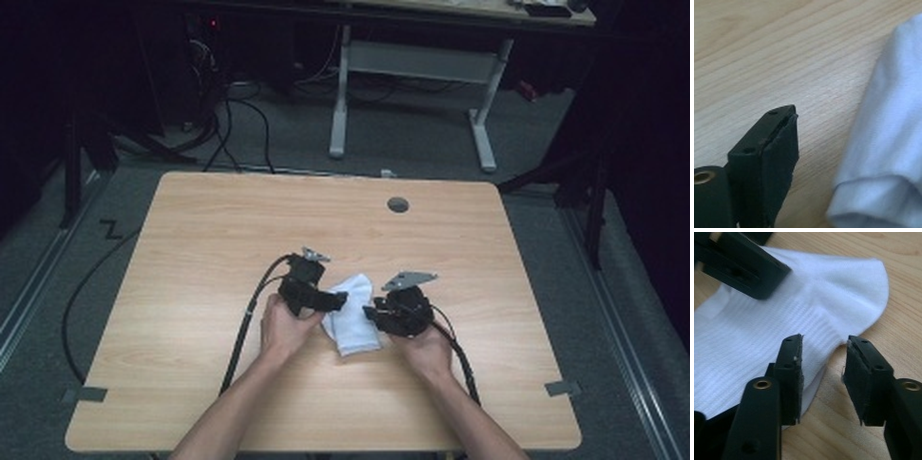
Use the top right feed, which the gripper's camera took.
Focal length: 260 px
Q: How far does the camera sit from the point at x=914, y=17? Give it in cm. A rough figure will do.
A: around 11 cm
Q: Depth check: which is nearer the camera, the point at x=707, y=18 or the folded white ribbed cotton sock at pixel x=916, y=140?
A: the folded white ribbed cotton sock at pixel x=916, y=140
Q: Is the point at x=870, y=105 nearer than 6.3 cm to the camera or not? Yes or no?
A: no
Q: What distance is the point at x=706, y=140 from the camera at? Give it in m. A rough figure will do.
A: around 0.12 m
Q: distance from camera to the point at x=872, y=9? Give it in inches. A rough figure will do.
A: around 6 in
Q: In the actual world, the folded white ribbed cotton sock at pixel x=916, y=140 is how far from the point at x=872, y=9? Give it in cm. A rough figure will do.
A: around 10 cm
